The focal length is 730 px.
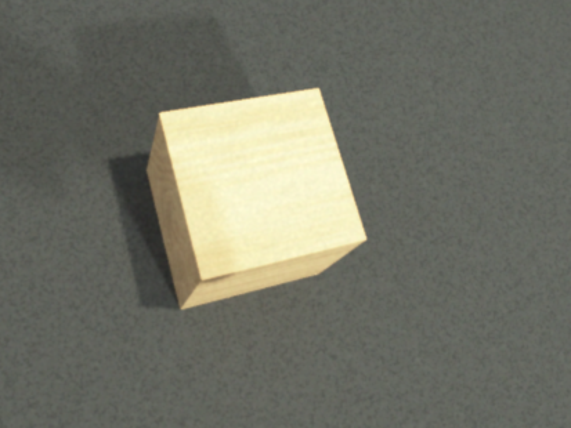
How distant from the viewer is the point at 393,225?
257 millimetres

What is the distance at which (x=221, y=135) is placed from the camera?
20.0 centimetres

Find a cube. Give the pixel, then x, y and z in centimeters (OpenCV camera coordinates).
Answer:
(250, 195), at (-0.9, -0.5, 19.8)

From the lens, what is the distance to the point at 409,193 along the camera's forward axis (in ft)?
0.860

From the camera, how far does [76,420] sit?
21.6 cm

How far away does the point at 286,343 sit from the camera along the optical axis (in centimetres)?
23.6

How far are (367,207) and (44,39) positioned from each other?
12.2cm

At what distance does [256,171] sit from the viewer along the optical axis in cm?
20.0

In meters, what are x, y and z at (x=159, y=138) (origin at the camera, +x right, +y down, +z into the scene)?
(-0.035, -0.021, 0.206)

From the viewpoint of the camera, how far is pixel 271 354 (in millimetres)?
234

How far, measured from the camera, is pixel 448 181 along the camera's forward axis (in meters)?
0.267

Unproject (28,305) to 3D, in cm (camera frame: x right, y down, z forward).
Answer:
(-7.4, 2.6, 22.1)
